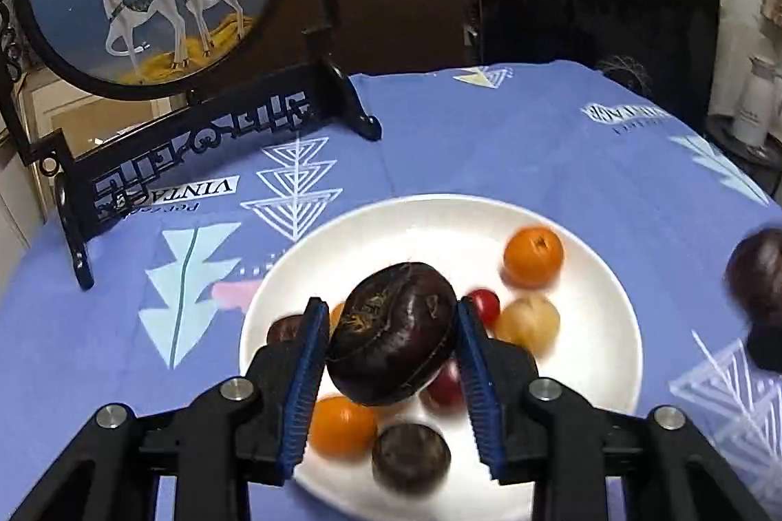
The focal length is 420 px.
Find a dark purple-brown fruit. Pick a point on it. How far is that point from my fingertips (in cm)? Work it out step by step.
Where the fingertips would meet: pixel (388, 315), depth ≈ 13.1 cm
Dark purple-brown fruit: pixel (387, 335), depth ≈ 10.2 cm
Ahead = object depth - fingertip depth = 10.2 - 13.1 = -2.9 cm
Right of the fingertips ≈ 0.0 cm
Down from the fingertips ≈ -0.2 cm
Total distance = √(ahead² + right² + down²) = √((-2.9)² + 0.0² + (-0.2)²) = 2.9 cm
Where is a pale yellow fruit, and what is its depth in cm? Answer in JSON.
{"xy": [527, 322], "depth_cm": 24.4}
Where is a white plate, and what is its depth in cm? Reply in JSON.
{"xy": [594, 372], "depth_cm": 23.5}
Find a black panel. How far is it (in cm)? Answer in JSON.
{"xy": [598, 18], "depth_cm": 108.3}
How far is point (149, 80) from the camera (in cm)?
37.5
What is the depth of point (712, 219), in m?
0.339
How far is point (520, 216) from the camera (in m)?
0.327
